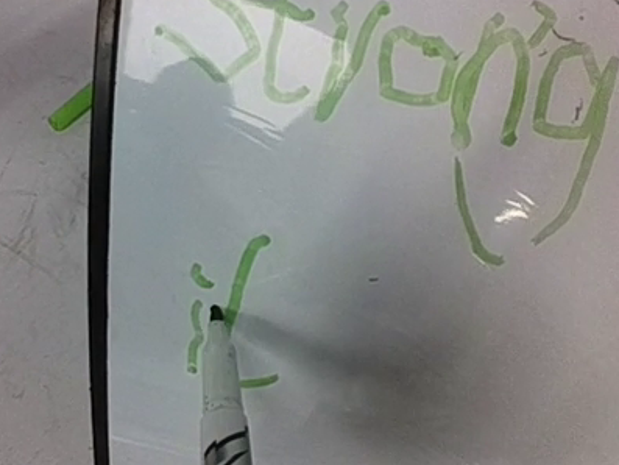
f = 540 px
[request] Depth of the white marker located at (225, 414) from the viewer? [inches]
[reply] 4.0 inches
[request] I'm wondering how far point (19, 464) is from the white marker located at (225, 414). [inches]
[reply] 6.2 inches
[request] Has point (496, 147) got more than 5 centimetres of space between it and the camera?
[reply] yes
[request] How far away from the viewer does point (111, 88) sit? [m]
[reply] 0.121 metres
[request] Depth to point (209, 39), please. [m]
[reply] 0.114 metres
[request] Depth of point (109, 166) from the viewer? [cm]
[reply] 12.8 centimetres
